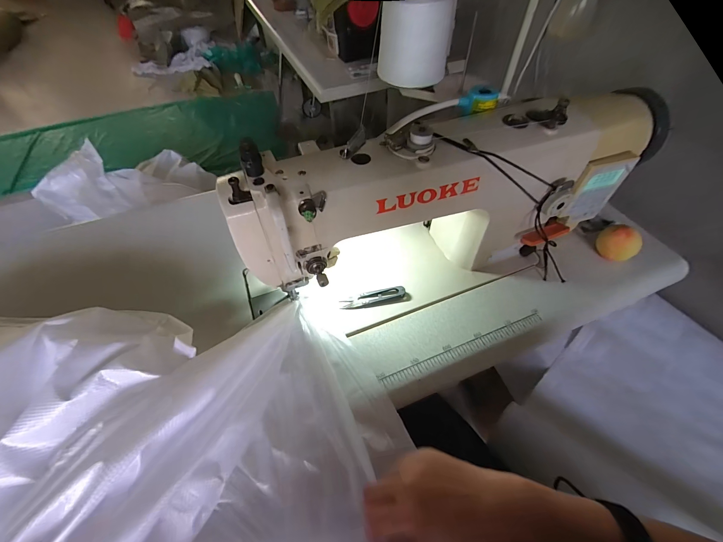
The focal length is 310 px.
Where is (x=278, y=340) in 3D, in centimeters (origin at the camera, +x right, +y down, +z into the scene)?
(-10.8, 9.0, 40.4)

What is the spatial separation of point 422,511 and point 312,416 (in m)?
0.155

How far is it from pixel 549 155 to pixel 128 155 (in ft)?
8.976

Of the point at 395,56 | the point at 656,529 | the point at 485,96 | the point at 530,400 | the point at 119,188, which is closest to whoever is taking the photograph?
the point at 656,529

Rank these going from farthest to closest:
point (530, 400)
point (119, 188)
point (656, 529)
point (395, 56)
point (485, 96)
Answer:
1. point (119, 188)
2. point (395, 56)
3. point (530, 400)
4. point (485, 96)
5. point (656, 529)

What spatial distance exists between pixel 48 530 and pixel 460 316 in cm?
46.3

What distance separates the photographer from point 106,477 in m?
0.238

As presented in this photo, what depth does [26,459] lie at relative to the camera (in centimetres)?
27.3

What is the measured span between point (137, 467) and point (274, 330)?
181 millimetres

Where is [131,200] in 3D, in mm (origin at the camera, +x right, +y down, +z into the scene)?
(-793, -243, 1069)

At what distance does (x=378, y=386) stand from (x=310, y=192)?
259 millimetres

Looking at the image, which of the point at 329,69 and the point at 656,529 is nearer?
the point at 656,529

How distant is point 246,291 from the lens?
0.494 m

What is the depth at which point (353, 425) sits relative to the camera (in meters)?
0.363

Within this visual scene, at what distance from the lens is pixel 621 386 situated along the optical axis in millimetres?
633

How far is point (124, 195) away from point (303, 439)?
1.132 metres

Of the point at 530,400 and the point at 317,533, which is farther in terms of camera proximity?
the point at 530,400

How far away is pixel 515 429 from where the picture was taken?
1.875ft

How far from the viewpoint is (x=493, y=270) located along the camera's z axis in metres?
0.525

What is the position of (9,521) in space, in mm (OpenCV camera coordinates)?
(-268, 190, 236)

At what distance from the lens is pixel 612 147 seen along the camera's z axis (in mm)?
407

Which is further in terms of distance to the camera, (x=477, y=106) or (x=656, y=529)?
(x=477, y=106)

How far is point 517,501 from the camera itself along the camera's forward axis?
0.284 m
